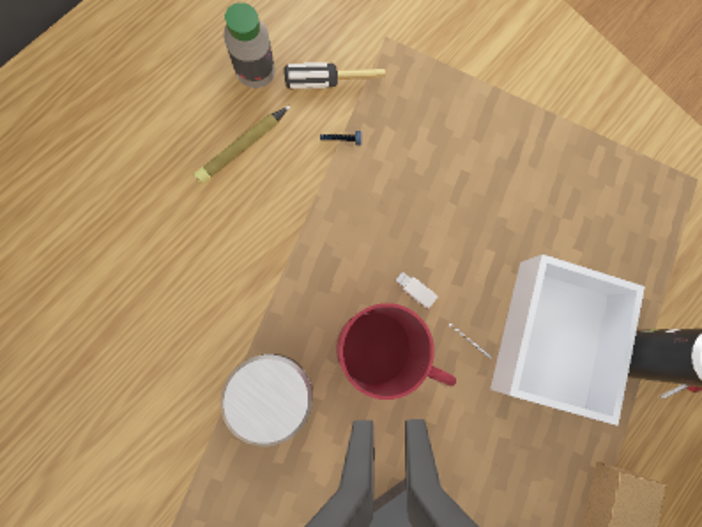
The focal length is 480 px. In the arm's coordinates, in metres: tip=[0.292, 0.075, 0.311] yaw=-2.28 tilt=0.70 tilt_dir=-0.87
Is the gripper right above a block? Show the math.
Block: pixel (389, 524)
Spot straight below the gripper: (341, 365)
Offset right in the picture ≈ 0.050 m
Offset up in the picture ≈ -0.155 m
Picture right, in the arm's axes = (cos(yaw), sin(yaw)) = (cos(-2.28), sin(-2.28)) = (-0.651, -0.759)
Picture up, in the arm's axes = (-sin(yaw), cos(yaw)) = (0.759, -0.651)
Move = offset right × picture right + offset up × picture up = 0.050 × (-0.651, -0.759) + (-0.155) × (0.759, -0.651) = (-0.150, 0.063) m
New position = tip + move = (0.292, 0.075) + (-0.150, 0.063) = (0.142, 0.138) m
Distance to move = √((-0.150)² + 0.063²) = 0.163 m
Lined up (within 0.02 m)? 0.163 ≥ 0.02, so no
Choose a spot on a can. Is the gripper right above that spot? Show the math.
Can: pixel (266, 400)
Spot straight below the gripper: (341, 365)
Offset right in the picture ≈ -0.067 m
Offset up in the picture ≈ -0.035 m
Picture right, in the arm's axes = (cos(yaw), sin(yaw)) = (cos(-2.28), sin(-2.28)) = (-0.651, -0.759)
Picture up, in the arm's axes = (-sin(yaw), cos(yaw)) = (0.759, -0.651)
Move = offset right × picture right + offset up × picture up = -0.067 × (-0.651, -0.759) + (-0.035) × (0.759, -0.651) = (0.017, 0.074) m
New position = tip + move = (0.292, 0.075) + (0.017, 0.074) = (0.309, 0.149) m
Distance to move = √(0.017² + 0.074²) = 0.076 m
Lined up (within 0.02 m)? 0.076 ≥ 0.02, so no
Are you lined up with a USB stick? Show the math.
USB stick: pixel (416, 290)
Spot straight below the gripper: (341, 365)
Offset right in the picture ≈ 0.083 m
Offset up in the picture ≈ 0.071 m
Picture right, in the arm's axes = (cos(yaw), sin(yaw)) = (cos(-2.28), sin(-2.28)) = (-0.651, -0.759)
Picture up, in the arm's axes = (-sin(yaw), cos(yaw)) = (0.759, -0.651)
Move = offset right × picture right + offset up × picture up = 0.083 × (-0.651, -0.759) + 0.071 × (0.759, -0.651) = (0.000, -0.109) m
New position = tip + move = (0.292, 0.075) + (0.000, -0.109) = (0.292, -0.034) m
Distance to move = √(0.000² + (-0.109)²) = 0.109 m
Lined up (within 0.02 m)? 0.109 ≥ 0.02, so no
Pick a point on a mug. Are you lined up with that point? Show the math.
Mug: pixel (388, 352)
Spot straight below the gripper: (341, 365)
Offset right in the picture ≈ 0.052 m
Offset up in the picture ≈ 0.007 m
Picture right, in the arm's axes = (cos(yaw), sin(yaw)) = (cos(-2.28), sin(-2.28)) = (-0.651, -0.759)
Picture up, in the arm's axes = (-sin(yaw), cos(yaw)) = (0.759, -0.651)
Move = offset right × picture right + offset up × picture up = 0.052 × (-0.651, -0.759) + 0.007 × (0.759, -0.651) = (-0.029, -0.044) m
New position = tip + move = (0.292, 0.075) + (-0.029, -0.044) = (0.263, 0.031) m
Distance to move = √((-0.029)² + (-0.044)²) = 0.053 m
Lined up (within 0.02 m)? 0.053 ≥ 0.02, so no
